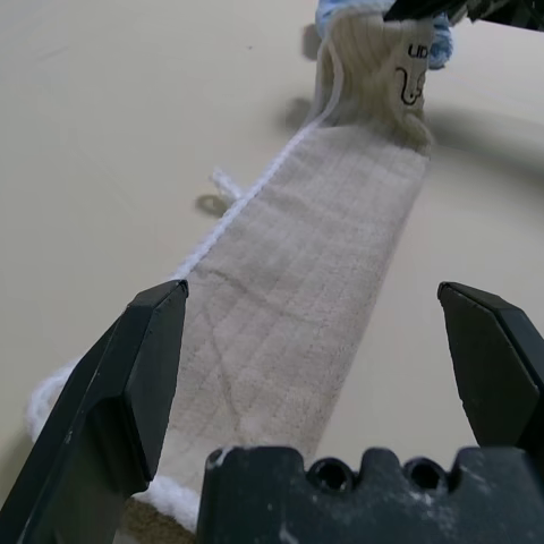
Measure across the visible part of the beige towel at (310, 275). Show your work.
Actual size ≈ 11.1 cm
Opposite edges: (211, 236), (373, 300)
Size in the image = √((373 − 211)² + (300 − 236)²) = 174 px
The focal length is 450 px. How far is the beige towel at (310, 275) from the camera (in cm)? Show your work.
Depth = focal length × actual size / size in the image = 450 × 11.1 / 174 = 28.7 cm
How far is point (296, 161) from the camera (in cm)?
35.1
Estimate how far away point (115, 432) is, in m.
0.080
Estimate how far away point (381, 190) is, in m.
0.338
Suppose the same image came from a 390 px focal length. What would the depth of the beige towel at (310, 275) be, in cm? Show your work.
Depth = focal length × actual size / size in the image = 390 × 11.1 / 174 = 24.9 cm
